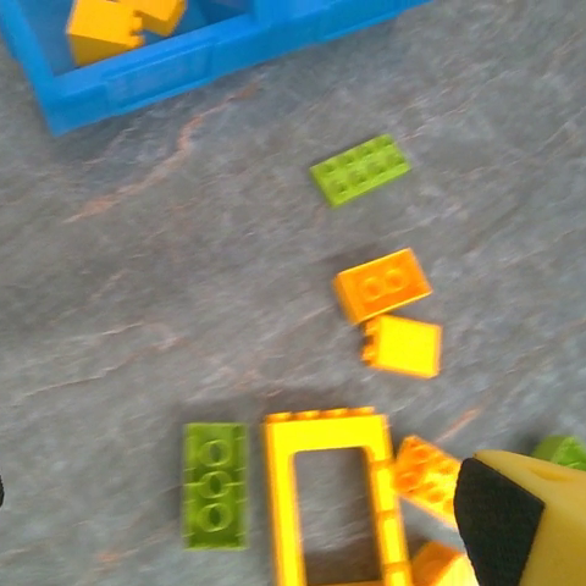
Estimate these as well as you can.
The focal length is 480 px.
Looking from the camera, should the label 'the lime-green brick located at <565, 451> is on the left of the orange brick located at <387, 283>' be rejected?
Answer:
yes
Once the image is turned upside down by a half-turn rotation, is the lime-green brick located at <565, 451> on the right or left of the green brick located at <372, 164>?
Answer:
left
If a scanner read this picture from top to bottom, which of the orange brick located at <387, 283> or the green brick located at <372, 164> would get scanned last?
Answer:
the orange brick
